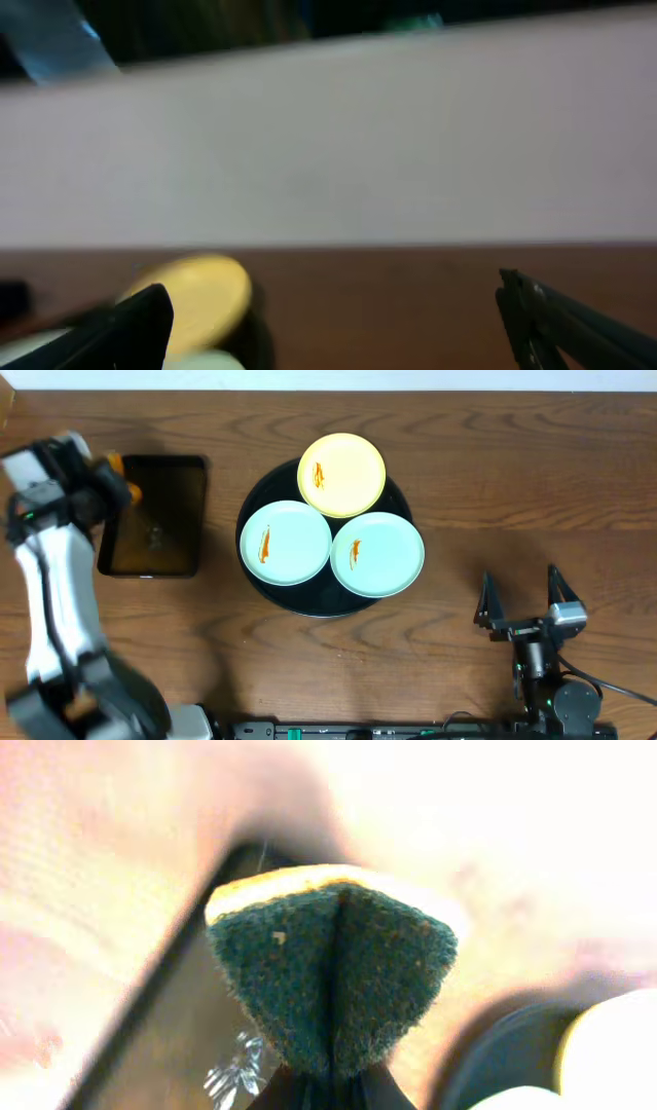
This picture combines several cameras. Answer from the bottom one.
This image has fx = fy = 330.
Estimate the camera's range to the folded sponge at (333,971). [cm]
Roughly 7.5 cm.
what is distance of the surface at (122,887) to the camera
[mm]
About 273 mm from the camera.
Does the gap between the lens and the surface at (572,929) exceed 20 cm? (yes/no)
yes
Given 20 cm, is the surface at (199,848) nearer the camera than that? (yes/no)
no
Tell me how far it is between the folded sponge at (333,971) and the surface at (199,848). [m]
Around 0.270 m, point to point.
